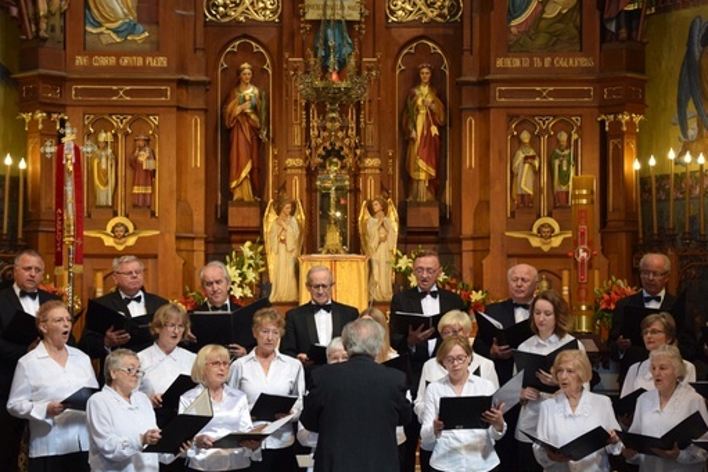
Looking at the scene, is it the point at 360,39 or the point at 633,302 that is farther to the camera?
the point at 360,39

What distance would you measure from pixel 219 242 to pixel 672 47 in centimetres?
456

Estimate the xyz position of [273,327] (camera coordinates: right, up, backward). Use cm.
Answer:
(-41, -47, -750)

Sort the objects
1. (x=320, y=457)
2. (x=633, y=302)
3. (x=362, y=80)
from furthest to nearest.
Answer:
(x=362, y=80), (x=633, y=302), (x=320, y=457)

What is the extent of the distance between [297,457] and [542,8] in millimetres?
6301

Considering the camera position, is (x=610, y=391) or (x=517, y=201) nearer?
(x=610, y=391)

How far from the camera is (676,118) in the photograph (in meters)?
13.4

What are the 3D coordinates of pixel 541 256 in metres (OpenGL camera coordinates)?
(1.67, -0.19, -13.14)

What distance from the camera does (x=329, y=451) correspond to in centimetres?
671

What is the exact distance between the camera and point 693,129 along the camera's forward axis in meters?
13.2

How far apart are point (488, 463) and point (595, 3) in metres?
7.10

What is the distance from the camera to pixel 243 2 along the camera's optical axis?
13910 millimetres

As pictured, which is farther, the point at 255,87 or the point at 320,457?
the point at 255,87

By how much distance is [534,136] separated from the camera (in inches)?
526

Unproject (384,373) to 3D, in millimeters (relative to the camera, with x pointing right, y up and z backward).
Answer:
(140, -630, -6753)

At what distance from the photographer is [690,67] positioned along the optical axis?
1334cm

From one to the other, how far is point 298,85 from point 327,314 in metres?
4.93

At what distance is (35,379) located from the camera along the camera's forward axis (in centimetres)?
736

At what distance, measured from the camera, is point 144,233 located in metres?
13.2

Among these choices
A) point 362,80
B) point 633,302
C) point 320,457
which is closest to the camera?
point 320,457

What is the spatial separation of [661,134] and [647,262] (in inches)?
203

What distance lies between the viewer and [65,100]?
13.3m

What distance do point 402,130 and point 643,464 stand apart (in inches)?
272
